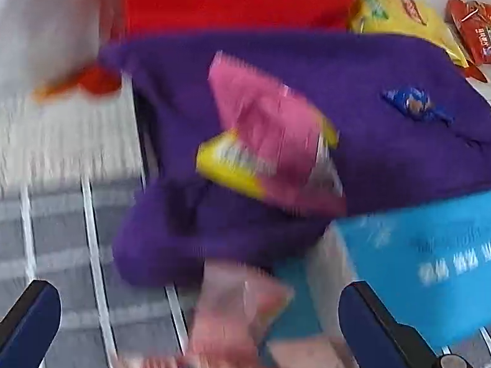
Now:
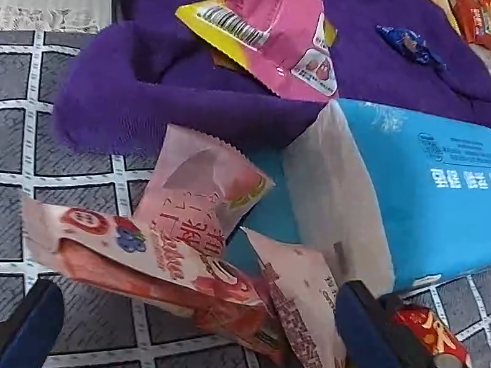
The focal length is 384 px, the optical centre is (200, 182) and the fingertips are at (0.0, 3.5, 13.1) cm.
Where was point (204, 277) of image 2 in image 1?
out of view
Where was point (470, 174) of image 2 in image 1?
[460, 256]
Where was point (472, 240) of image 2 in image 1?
[465, 317]
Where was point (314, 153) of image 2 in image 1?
[324, 266]
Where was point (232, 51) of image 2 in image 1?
[248, 185]
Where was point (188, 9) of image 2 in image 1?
[206, 150]
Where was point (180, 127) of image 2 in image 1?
[215, 262]
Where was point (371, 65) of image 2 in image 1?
[379, 138]
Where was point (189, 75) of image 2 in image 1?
[218, 201]
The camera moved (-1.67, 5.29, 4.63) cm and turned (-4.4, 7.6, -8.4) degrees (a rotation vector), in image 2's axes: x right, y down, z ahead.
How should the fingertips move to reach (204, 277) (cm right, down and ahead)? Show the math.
In image 1: out of view, so can't triangulate
Depth ≈ 11.6 cm
Right of the camera = (x - centre x) * depth / focal length = (204 - 200) * 11.6 / 384 = 0.1 cm
Down from the camera = (y - centre y) * depth / focal length = (277 - 182) * 11.6 / 384 = 2.9 cm
From the fingertips = (right, down, depth) - fingertips = (0.1, 2.9, 11.6) - (0.0, 3.5, 13.1) = (0.1, -0.6, -1.5) cm
Between the fingers? yes
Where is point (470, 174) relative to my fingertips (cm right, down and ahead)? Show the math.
In image 1: (460, 256)
Lens distortion: significant, but it mostly cancels in the depth
Without the rotation = (460, 256) rotated by (4.4, -7.6, 8.4) degrees = (379, 252)
Parallax in x = 379 - 470 = -91 px
Pixels from centre = 379 - 200 = 179 px
Depth = (focal length * move right - pixels from centre * move ahead) / parallax = (384 * (-1.67) - 179 * 4.63) / (-91) = (-641.28 - 828.77) / (-91) = -1470.05 / (-91) = 16.2 cm
Right of the camera ≈ 14.0 cm
Down from the camera ≈ -0.4 cm
From the fingertips = (right, down, depth) - fingertips = (14.0, -0.4, 16.2) - (0.0, 3.5, 13.1) = (14.0, -3.9, 3.1) cm
Between the fingers? no
